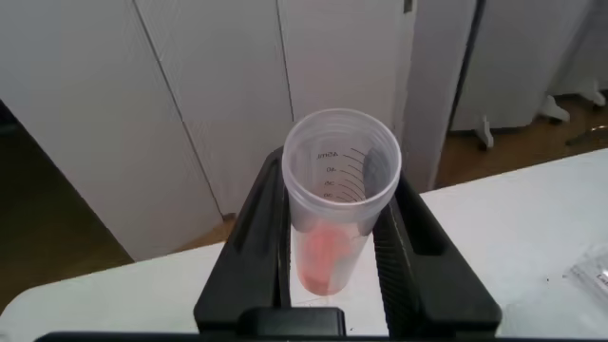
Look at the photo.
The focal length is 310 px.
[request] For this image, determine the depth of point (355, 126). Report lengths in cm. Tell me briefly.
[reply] Point (355, 126) has a depth from the camera of 10.3 cm.
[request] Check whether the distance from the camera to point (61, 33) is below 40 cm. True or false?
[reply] false
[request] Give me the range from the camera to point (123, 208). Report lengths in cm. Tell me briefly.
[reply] From the lens, point (123, 208) is about 113.7 cm away.
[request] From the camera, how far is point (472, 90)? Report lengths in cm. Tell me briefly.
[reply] In this image, the depth of point (472, 90) is roughly 149.3 cm.
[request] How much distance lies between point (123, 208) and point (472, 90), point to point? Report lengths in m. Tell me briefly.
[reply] The distance separating point (123, 208) and point (472, 90) is roughly 1.634 m.
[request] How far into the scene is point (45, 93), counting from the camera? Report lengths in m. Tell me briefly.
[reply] From the lens, point (45, 93) is about 0.835 m away.
